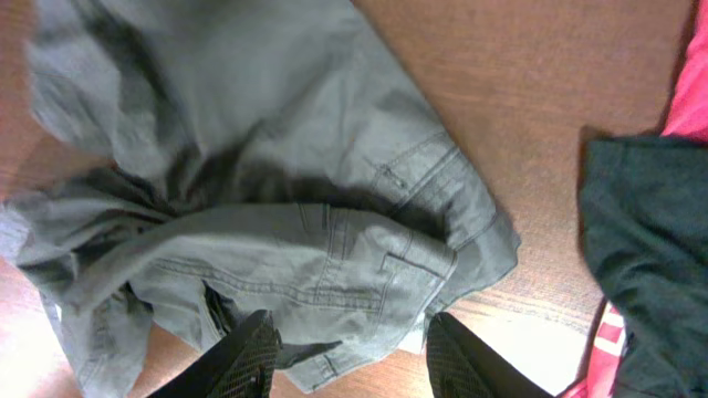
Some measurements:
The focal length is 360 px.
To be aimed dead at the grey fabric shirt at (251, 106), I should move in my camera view up.
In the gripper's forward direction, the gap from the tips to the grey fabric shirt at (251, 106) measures two hundred forty-seven millimetres.
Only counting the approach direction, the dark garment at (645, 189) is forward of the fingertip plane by one hundred seventy-seven millimetres.
